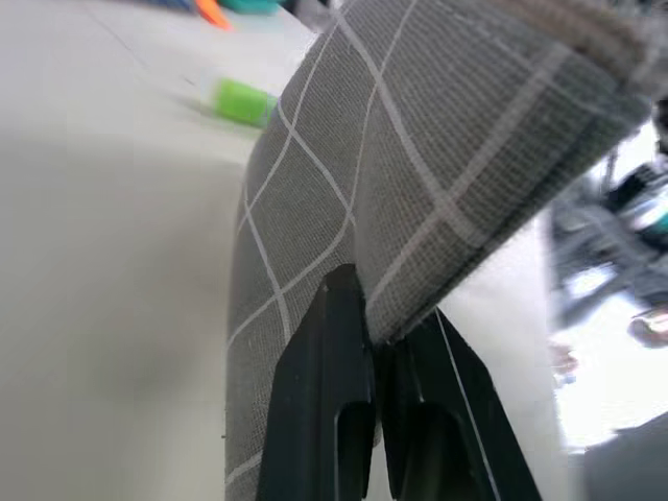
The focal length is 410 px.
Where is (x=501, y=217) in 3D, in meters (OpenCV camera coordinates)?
(0.023, -0.005, 0.056)

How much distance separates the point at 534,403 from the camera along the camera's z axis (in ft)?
0.785

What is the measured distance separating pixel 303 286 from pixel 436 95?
62 mm

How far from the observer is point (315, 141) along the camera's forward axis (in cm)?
12.5

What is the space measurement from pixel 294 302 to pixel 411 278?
5.5cm

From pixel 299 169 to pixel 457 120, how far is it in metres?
0.074

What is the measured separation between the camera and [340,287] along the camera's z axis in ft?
0.240

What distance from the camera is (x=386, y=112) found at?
79 millimetres

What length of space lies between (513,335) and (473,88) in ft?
0.841

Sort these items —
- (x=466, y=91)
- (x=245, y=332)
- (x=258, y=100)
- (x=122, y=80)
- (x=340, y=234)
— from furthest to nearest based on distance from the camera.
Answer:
(x=258, y=100) > (x=122, y=80) > (x=245, y=332) > (x=340, y=234) > (x=466, y=91)

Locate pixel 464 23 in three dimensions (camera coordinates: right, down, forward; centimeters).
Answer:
(2.2, -3.7, 6.6)

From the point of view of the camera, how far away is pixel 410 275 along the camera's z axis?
0.063m

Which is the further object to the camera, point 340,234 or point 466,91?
point 340,234

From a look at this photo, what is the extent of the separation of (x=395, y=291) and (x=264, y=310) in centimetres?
6.8

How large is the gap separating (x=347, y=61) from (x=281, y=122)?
40mm

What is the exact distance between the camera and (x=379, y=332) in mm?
66

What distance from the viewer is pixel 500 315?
0.949 feet

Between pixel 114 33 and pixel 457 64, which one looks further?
pixel 114 33

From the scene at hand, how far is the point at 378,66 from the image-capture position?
0.092m

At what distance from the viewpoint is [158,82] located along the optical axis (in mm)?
267

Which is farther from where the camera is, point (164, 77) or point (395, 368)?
point (164, 77)

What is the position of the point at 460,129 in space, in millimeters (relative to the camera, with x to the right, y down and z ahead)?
(19, -18, 61)

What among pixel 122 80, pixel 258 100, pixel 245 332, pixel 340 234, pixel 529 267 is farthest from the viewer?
pixel 529 267
